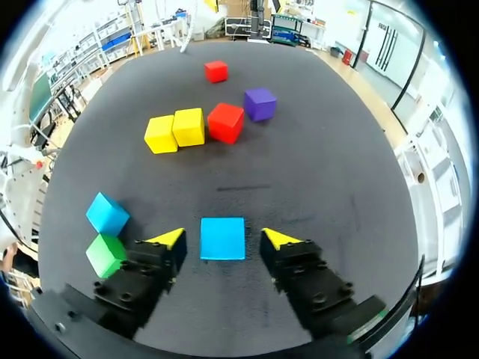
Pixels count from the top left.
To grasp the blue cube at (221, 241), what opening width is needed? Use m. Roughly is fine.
That'd be about 0.03 m.
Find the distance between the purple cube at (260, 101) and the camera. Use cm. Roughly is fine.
Its depth is about 17 cm.
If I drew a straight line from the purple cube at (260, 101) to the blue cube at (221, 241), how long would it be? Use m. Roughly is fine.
Somewhere around 0.15 m.
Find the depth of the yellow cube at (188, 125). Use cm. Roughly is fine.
About 15 cm from the camera.
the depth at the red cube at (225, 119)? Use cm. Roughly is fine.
Its depth is about 15 cm.
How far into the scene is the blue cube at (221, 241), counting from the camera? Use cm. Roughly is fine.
It's 10 cm away.
